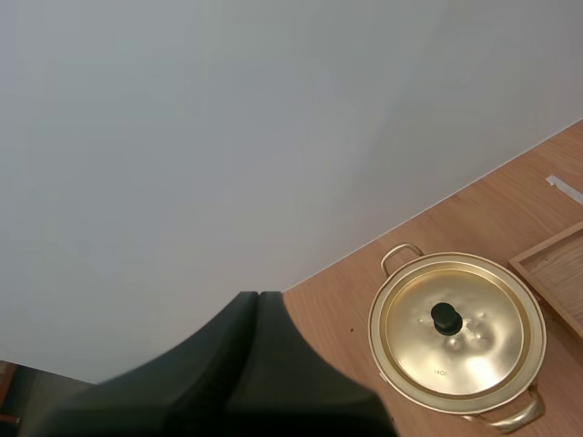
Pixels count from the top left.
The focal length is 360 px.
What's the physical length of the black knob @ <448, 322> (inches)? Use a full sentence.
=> Judging from the image, the black knob @ <448, 322> is about 1.4 in long.
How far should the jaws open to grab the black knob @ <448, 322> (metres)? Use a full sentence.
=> Width-wise, the black knob @ <448, 322> comes in at 0.024 m.
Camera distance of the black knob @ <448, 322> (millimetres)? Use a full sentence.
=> Looking through the camera, the black knob @ <448, 322> is about 342 mm away.
